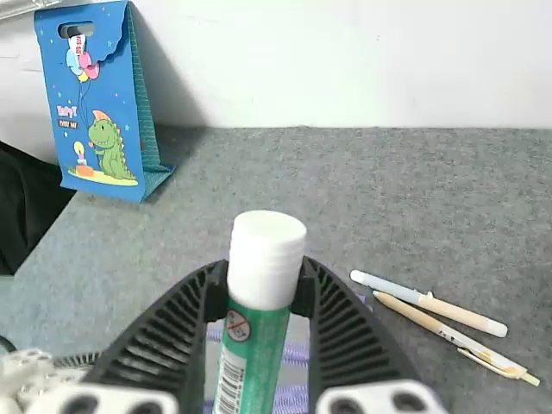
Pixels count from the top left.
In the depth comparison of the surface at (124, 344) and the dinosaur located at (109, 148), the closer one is the surface at (124, 344).
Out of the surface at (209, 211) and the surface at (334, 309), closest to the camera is the surface at (334, 309).
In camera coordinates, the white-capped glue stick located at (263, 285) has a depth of 12cm.
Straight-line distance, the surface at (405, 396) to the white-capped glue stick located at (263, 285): 5cm.
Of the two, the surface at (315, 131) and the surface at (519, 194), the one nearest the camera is the surface at (519, 194).
